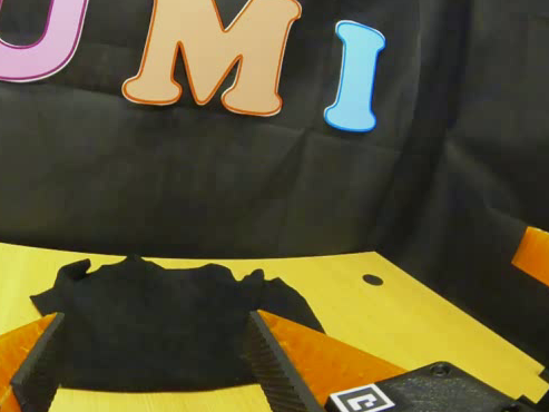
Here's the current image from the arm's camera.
Query: How far is the surface at (164, 309) from the surface at (337, 25)? No need to be exact. Reply in plain English.
Result: That's roughly 747 millimeters.
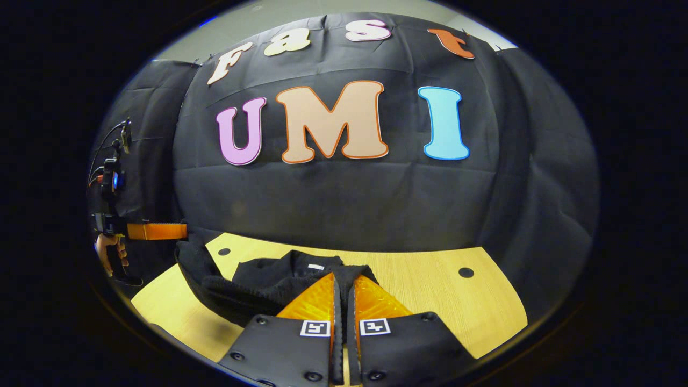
Query: How far is the surface at (368, 215) from the surface at (324, 205)? No need to be exact. Reply in plain English.
Result: That's roughly 159 millimeters.
